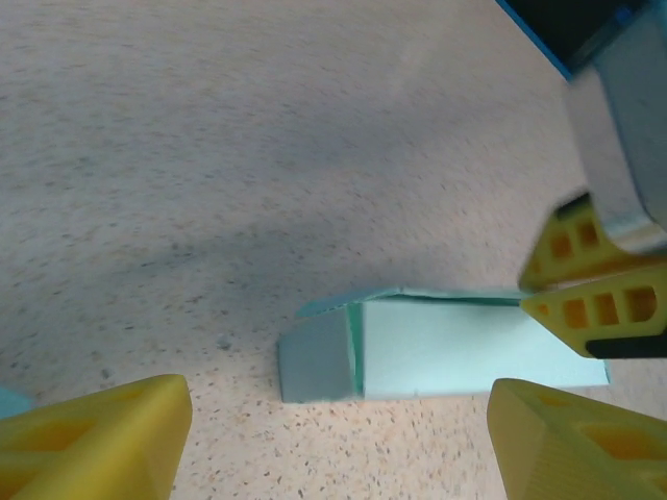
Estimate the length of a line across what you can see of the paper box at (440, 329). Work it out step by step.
True size ≈ 4.3 cm
Edge pixels: (438, 292), (445, 394)
Apparent size = √((445 − 438)² + (394 − 292)²) = 102 px
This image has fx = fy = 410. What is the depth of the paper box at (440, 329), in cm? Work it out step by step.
Distance = focal length × true size / apparent size = 410 × 4.3 / 102 = 17.3 cm
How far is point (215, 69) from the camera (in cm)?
35.0
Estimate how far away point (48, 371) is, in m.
0.21
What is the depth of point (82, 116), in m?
0.28
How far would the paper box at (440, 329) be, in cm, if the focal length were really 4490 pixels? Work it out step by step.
Distance = focal length × true size / apparent size = 4490 × 4.3 / 102 = 189.3 cm
